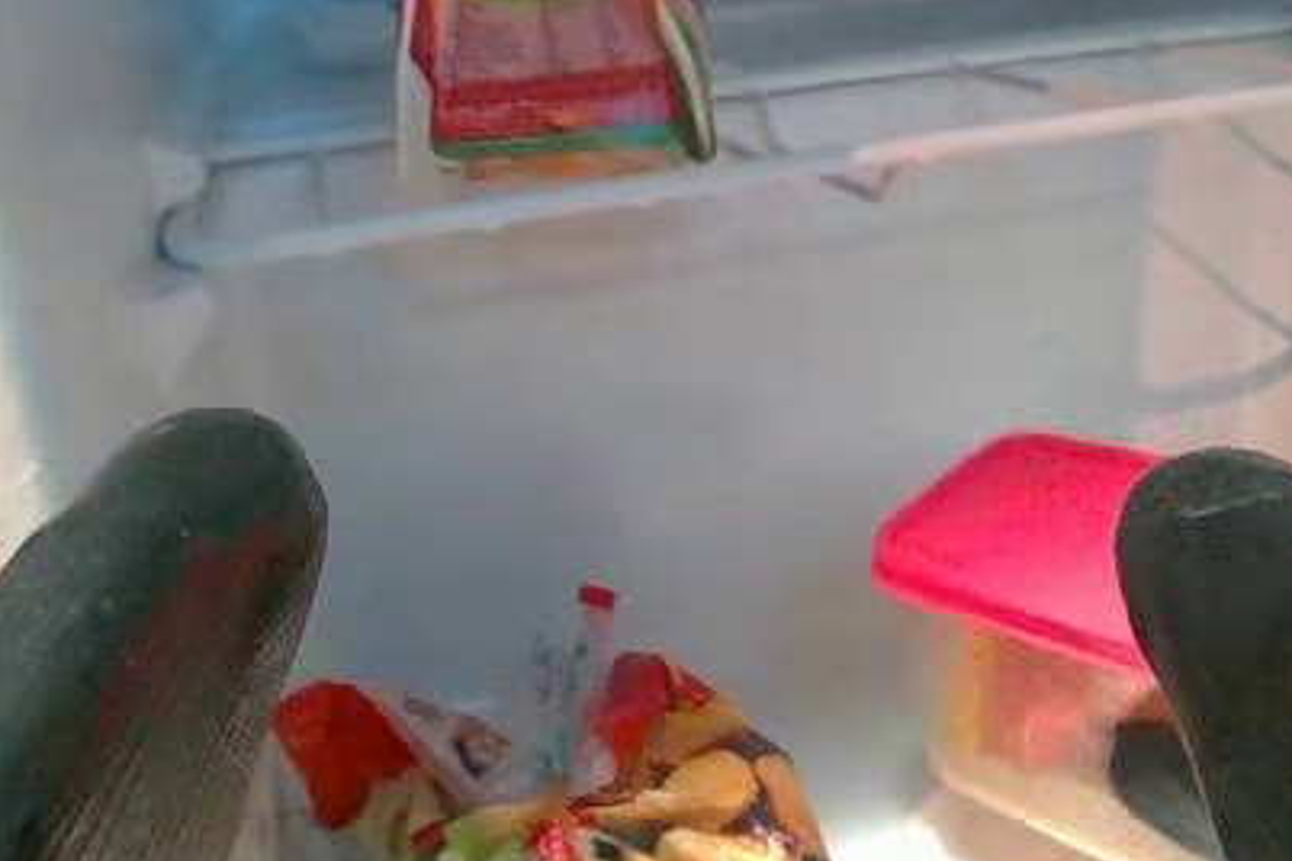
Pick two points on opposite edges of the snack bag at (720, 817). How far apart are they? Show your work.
Real span: about 4.7 cm
Endpoints: (592, 841), (803, 802)
Span in the image = sqrt((803 - 592)^2 + (841 - 802)^2) = 215 px
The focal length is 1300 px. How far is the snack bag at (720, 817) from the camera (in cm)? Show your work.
Depth = focal length * real span / span in the image = 1300 * 4.7 / 215 = 28.4 cm
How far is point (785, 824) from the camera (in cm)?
28.1
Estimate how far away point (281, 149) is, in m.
0.307
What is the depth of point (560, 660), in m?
0.325
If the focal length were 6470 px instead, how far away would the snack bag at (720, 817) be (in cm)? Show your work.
Depth = focal length * real span / span in the image = 6470 * 4.7 / 215 = 141.4 cm
